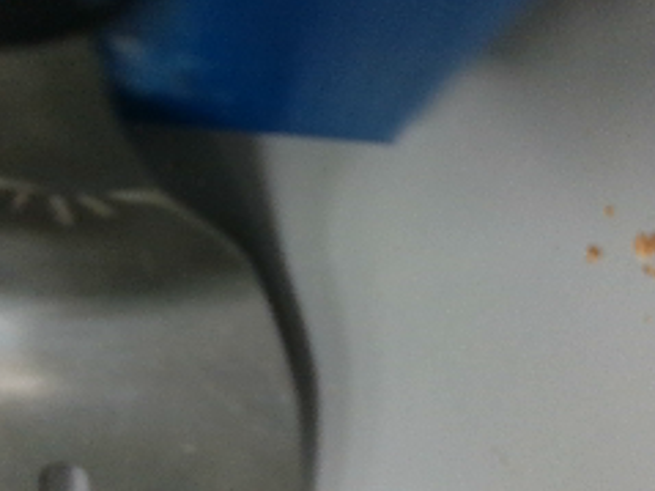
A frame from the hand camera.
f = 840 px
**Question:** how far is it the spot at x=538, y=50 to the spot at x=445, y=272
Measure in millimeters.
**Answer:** Around 21 millimeters.

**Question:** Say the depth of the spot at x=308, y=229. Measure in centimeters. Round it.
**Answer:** It's about 7 centimeters away.

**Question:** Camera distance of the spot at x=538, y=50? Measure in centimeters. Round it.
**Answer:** Roughly 7 centimeters from the viewpoint.

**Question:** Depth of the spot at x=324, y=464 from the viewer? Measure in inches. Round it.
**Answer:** Its depth is about 3 inches.

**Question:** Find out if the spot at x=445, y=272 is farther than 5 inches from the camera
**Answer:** no

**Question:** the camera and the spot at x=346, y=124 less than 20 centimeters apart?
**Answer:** yes

